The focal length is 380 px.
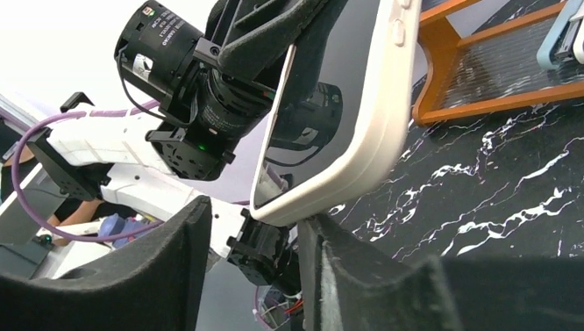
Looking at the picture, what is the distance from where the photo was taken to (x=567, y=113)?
44.1 centimetres

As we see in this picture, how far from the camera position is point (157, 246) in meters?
0.09

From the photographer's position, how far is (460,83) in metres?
0.60

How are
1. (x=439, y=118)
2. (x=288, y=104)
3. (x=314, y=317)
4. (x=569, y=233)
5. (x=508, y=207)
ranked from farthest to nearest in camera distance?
(x=439, y=118)
(x=508, y=207)
(x=569, y=233)
(x=288, y=104)
(x=314, y=317)

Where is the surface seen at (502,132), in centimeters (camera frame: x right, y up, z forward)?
(26.8, 4.3, 49.5)

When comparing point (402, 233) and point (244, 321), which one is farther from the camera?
point (244, 321)

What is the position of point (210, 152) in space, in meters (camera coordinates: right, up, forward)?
(-0.068, 0.011, 0.317)

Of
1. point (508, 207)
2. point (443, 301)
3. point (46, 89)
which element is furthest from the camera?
point (46, 89)

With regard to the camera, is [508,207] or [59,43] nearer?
[508,207]

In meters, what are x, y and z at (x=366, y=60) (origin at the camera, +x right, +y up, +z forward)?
(0.018, 0.026, 0.093)

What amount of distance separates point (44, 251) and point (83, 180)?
230.0 centimetres

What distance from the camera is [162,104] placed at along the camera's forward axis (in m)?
0.30

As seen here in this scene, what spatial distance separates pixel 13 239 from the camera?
934 mm

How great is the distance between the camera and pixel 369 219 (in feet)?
1.89

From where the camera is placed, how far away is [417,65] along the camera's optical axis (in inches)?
28.99

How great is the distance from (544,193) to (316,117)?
15.21 inches

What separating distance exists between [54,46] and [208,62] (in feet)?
2.02

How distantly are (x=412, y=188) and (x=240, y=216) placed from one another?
0.25 metres

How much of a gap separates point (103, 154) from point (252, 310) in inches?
14.23

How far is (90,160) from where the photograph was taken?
1.480 ft

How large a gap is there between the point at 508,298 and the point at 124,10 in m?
0.74

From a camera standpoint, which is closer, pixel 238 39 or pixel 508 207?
pixel 238 39

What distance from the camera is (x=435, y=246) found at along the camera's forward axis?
46.0 cm
